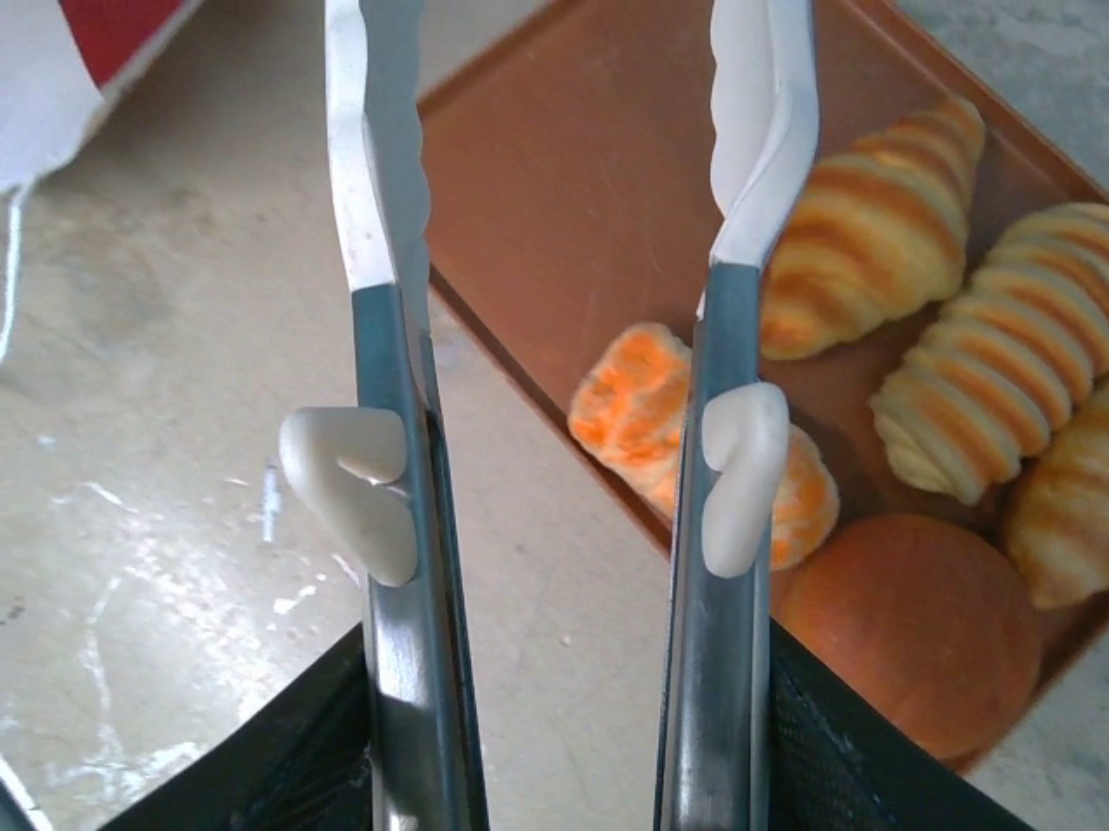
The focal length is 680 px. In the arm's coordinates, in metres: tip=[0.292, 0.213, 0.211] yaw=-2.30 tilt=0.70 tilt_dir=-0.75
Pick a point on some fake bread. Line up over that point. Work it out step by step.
Fake bread: pixel (875, 234)
Spot straight below the gripper: (559, 586)
Gap right in the image ≈ 0.130 m
Gap up in the image ≈ 0.140 m
Image right, in the arm's axes = (cos(yaw), sin(yaw)) = (cos(-2.30), sin(-2.30)) = (-0.666, -0.746)
Image up, in the arm's axes = (-sin(yaw), cos(yaw)) = (0.746, -0.666)
Move = gap right × image right + gap up × image up = 0.130 × (-0.666, -0.746) + 0.140 × (0.746, -0.666) = (0.018, -0.190) m
Goal = tip + move = (0.292, 0.213) + (0.018, -0.190) = (0.310, 0.023) m
Length of the move = √(0.018² + (-0.190)²) = 0.191 m
Lined up before the move (within 0.02 m)? 0.191 ≥ 0.02, so no
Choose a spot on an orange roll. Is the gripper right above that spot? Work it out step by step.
Orange roll: pixel (650, 409)
Spot straight below the gripper: (559, 586)
Gap right in the image ≈ 0.036 m
Gap up in the image ≈ 0.068 m
Image right, in the arm's axes = (cos(yaw), sin(yaw)) = (cos(-2.30), sin(-2.30)) = (-0.666, -0.746)
Image up, in the arm's axes = (-sin(yaw), cos(yaw)) = (0.746, -0.666)
Move = gap right × image right + gap up × image up = 0.036 × (-0.666, -0.746) + 0.068 × (0.746, -0.666) = (0.027, -0.072) m
Goal = tip + move = (0.292, 0.213) + (0.027, -0.072) = (0.319, 0.141) m
Length of the move = √(0.027² + (-0.072)²) = 0.077 m
Lined up (within 0.02 m)? 0.077 ≥ 0.02, so no
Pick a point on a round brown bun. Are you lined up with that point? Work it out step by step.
Round brown bun: pixel (912, 631)
Spot straight below the gripper: (559, 586)
Gap right in the image ≈ 0.127 m
Gap up in the image ≈ -0.014 m
Image right, in the arm's axes = (cos(yaw), sin(yaw)) = (cos(-2.30), sin(-2.30)) = (-0.666, -0.746)
Image up, in the arm's axes = (-sin(yaw), cos(yaw)) = (0.746, -0.666)
Move = gap right × image right + gap up × image up = 0.127 × (-0.666, -0.746) + (-0.014) × (0.746, -0.666) = (-0.095, -0.085) m
Goal = tip + move = (0.292, 0.213) + (-0.095, -0.085) = (0.197, 0.128) m
Length of the move = √((-0.095)² + (-0.085)²) = 0.127 m
Lined up (within 0.02 m)? 0.127 ≥ 0.02, so no
